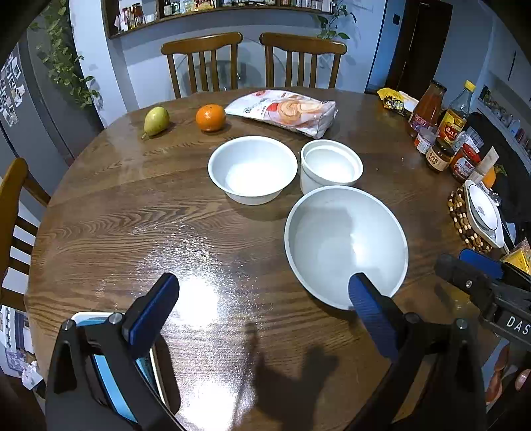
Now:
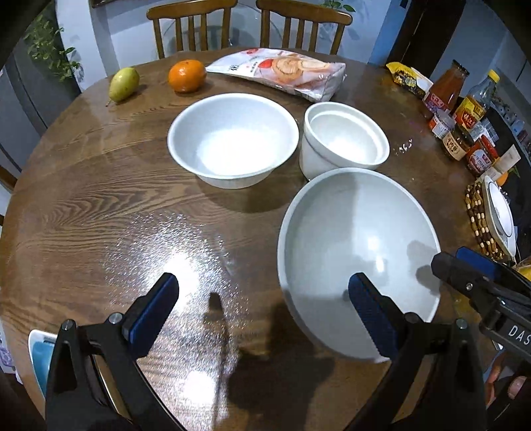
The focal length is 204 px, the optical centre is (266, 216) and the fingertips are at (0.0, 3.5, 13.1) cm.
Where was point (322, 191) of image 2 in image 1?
[313, 202]
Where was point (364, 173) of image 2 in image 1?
[343, 189]
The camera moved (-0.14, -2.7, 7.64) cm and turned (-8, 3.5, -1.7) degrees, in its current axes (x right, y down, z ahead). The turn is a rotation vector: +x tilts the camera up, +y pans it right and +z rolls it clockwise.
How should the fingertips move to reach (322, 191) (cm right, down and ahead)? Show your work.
Same point in image 1: (313, 202)
Lens distortion: small
With the camera's turn undone = (313, 202) rotated by (8, -3.5, 1.7) degrees = (302, 175)
Shift in x = 302 - 322 = -20 px
Pixels from centre = 302 - 266 = 36 px
Depth = (focal length · move right - pixels from centre · move ahead) / shift = (204 · (-0.14) - 36 · 7.64) / (-20) = (-28.56 - 275.04) / (-20) = -303.6 / (-20) = 15.2 cm
Right of the camera ≈ 4.3 cm
Down from the camera ≈ -2.0 cm
From the fingertips = (right, down, depth) - fingertips = (4.3, -2.0, 15.2) - (0.0, 3.5, 13.1) = (4.3, -5.5, 2.1) cm
Between the fingers? no
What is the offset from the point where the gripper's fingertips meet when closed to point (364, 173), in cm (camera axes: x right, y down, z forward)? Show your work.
Same point in image 1: (343, 189)
Lens distortion: too large to triangulate
Depth by eye ≈ 14.4 cm
Right of the camera ≈ 7.7 cm
Down from the camera ≈ -3.4 cm
From the fingertips = (right, down, depth) - fingertips = (7.7, -3.4, 14.4) - (0.0, 3.5, 13.1) = (7.7, -6.9, 1.3) cm
Between the fingers? no
